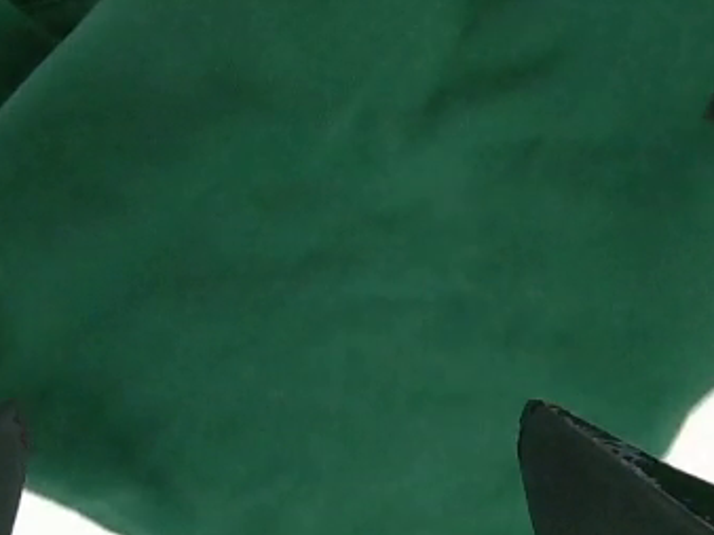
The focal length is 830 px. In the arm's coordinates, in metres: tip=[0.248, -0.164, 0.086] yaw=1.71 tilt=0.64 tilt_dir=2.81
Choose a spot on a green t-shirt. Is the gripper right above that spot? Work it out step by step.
Green t-shirt: at (336, 187)
Where the gripper would land: (206, 337)
Gap right in the picture ≈ 0.033 m
Gap up in the picture ≈ 0.033 m
Picture right, in the arm's axes = (cos(yaw), sin(yaw)) = (cos(1.71), sin(1.71)) = (-0.139, 0.990)
Picture up, in the arm's axes = (-sin(yaw), cos(yaw)) = (-0.990, -0.139)
Move = gap right × picture right + gap up × picture up = 0.033 × (-0.139, 0.990) + 0.033 × (-0.990, -0.139) = (-0.037, 0.028) m
Target = tip + move = (0.248, -0.164) + (-0.037, 0.028) = (0.211, -0.136) m
Length of the move = √((-0.037)² + 0.028²) = 0.046 m
Lined up (within 0.02 m)? 0.046 ≥ 0.02, so no
